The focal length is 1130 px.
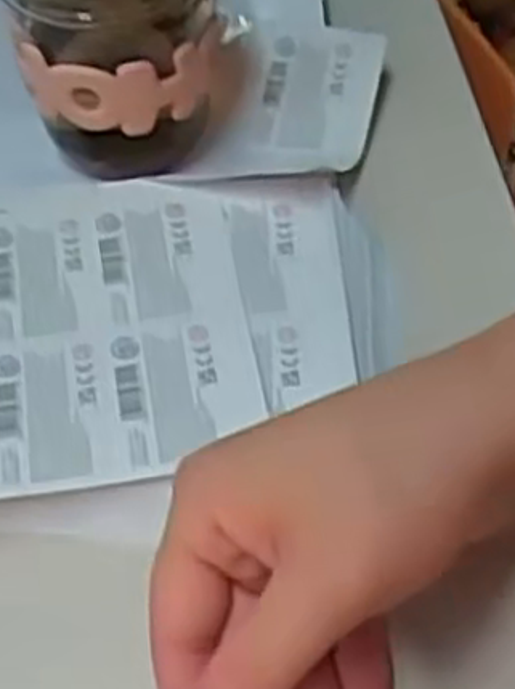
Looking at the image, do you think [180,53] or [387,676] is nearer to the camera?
[387,676]

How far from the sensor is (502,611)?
33.5cm

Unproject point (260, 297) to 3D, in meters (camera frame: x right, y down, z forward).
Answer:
(0.001, -0.016, 0.397)

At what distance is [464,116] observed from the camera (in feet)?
2.048

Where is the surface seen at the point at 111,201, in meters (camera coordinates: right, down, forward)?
(-0.056, -0.054, 0.429)

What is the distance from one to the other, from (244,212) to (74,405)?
0.102 meters

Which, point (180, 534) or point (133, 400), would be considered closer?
point (180, 534)

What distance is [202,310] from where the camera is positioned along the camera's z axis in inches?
15.51

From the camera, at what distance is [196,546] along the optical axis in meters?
0.300

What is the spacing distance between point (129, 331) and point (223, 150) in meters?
0.114

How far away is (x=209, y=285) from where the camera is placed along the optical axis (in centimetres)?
40.1

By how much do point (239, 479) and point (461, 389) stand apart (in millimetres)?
63

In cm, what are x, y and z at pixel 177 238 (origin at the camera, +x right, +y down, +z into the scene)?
(-3.0, -3.9, 41.7)

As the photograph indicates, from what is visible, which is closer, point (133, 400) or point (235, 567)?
point (235, 567)

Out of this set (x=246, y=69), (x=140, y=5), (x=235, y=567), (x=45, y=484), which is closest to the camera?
(x=235, y=567)

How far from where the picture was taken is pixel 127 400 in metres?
0.374

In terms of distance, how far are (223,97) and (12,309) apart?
14.8cm

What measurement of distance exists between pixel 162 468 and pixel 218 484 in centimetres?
5.8

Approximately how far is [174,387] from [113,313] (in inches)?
1.51

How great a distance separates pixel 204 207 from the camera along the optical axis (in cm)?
42.3

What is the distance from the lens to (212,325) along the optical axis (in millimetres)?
390

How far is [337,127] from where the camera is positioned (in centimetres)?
46.5

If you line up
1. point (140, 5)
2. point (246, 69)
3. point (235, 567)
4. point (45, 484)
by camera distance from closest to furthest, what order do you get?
point (235, 567), point (45, 484), point (140, 5), point (246, 69)
